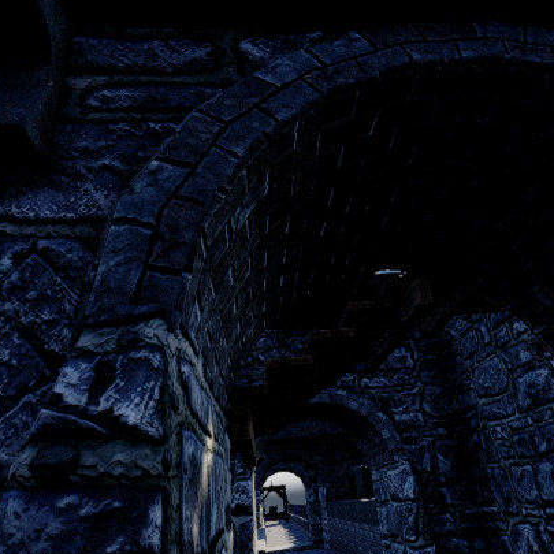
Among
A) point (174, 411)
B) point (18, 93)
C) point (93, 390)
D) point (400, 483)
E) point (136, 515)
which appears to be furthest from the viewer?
point (400, 483)

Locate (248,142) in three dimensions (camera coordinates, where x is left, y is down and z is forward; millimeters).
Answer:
(101, -512, 1678)

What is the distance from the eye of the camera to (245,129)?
5.61 ft

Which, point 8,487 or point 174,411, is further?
point 174,411

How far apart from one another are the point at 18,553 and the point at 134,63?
183 centimetres

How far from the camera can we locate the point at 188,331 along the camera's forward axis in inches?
60.5

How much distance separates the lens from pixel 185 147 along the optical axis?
1.66m

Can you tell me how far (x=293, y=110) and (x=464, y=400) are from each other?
8557 millimetres

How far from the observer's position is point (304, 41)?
2.10 metres

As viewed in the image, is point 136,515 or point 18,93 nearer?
point 136,515

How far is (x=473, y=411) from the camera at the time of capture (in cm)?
835

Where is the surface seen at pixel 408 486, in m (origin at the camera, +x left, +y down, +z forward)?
(-2.55, 4.00, 8.22)

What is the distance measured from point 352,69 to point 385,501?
9.58 meters

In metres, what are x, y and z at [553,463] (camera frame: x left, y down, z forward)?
(-4.03, 2.70, 6.05)

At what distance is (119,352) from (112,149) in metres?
0.87

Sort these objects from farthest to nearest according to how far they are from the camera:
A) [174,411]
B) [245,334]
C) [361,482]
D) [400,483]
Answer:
1. [361,482]
2. [400,483]
3. [245,334]
4. [174,411]

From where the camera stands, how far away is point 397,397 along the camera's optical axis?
9236 millimetres

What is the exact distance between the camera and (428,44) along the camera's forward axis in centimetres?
199

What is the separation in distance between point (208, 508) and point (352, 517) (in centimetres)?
1330

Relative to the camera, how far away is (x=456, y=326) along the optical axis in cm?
891

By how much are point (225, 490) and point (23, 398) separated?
161 centimetres

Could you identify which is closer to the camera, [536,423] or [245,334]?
[245,334]

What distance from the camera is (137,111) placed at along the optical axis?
73.0 inches
